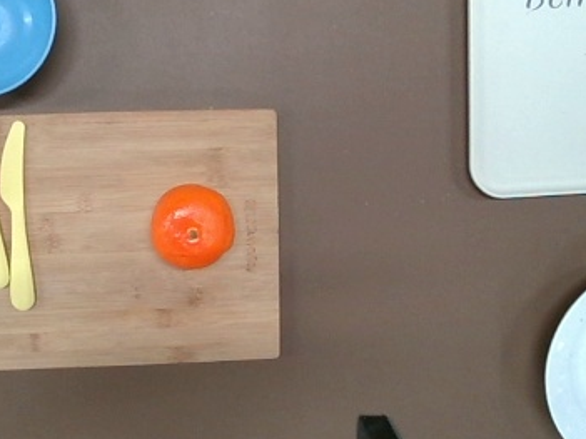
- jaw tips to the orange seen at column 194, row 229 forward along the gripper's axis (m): 0.384
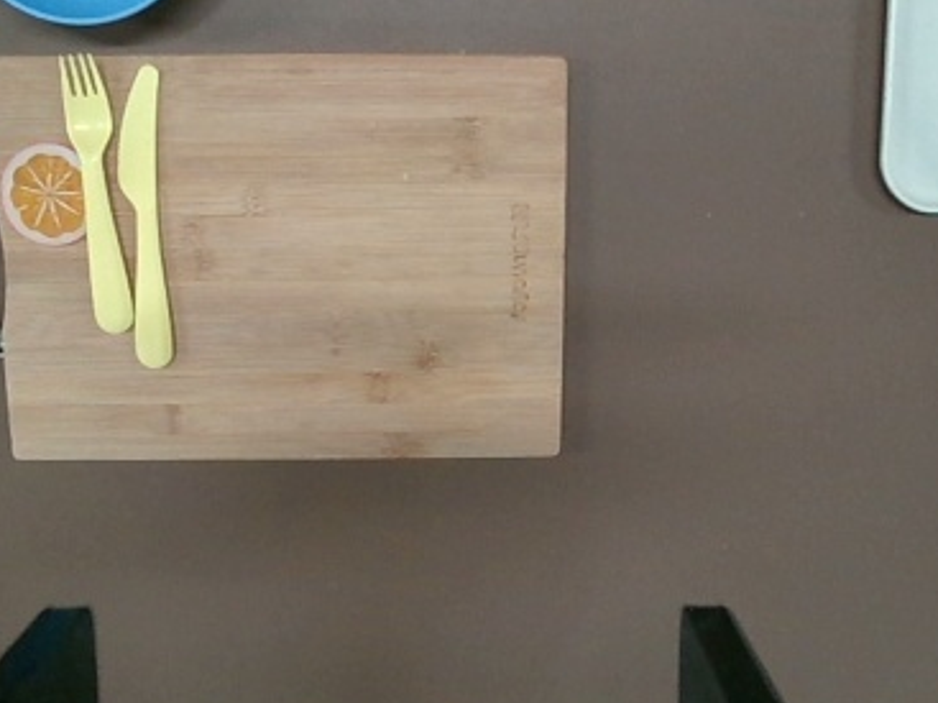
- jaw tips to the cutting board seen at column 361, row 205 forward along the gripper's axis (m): 0.411
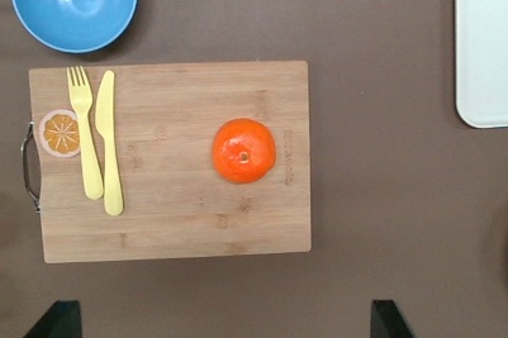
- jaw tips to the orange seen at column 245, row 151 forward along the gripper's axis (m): 0.378
